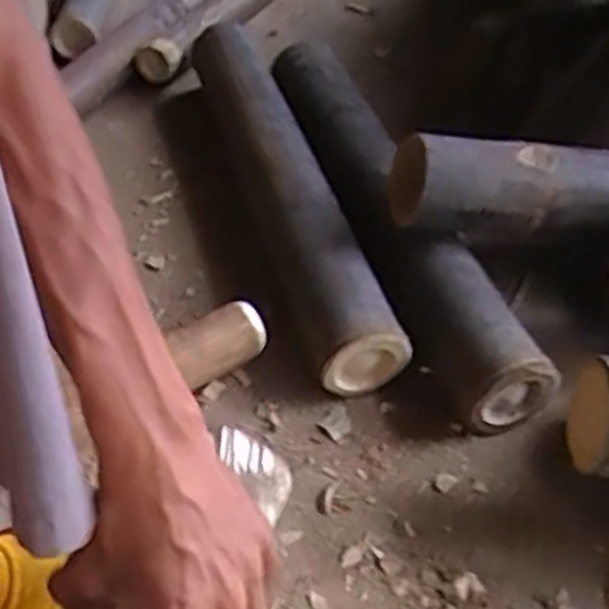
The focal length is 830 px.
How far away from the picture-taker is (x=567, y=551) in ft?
1.969

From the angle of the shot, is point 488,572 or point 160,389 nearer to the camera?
point 160,389

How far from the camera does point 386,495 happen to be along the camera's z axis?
2.074 feet

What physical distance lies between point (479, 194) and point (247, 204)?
22.4cm

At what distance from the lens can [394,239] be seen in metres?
0.722

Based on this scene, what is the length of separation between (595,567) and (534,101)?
1.846 feet

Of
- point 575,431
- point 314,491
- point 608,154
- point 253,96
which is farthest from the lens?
point 253,96

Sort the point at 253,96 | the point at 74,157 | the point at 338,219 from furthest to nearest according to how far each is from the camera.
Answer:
the point at 253,96 > the point at 338,219 > the point at 74,157

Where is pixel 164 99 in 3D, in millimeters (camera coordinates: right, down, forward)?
(-167, -244, 988)

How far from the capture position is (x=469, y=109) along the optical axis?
3.609 ft

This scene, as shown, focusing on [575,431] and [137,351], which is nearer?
[137,351]

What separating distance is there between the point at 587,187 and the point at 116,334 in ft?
1.589

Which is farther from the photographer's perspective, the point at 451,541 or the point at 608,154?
the point at 608,154

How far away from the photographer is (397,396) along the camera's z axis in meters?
0.699

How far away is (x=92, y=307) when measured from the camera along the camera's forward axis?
0.360m

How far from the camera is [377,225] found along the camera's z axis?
745mm

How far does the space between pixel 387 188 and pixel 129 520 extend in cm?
47.7

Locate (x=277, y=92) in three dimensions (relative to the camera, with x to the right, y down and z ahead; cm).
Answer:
(-3.0, -23.2, 91.4)

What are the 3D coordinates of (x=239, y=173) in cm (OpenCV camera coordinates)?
(-6.6, -13.2, 83.7)

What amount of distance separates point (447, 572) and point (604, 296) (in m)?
0.291

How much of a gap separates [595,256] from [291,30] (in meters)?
0.618

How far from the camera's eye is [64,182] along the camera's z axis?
1.168 feet

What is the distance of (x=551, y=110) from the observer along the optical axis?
0.944m
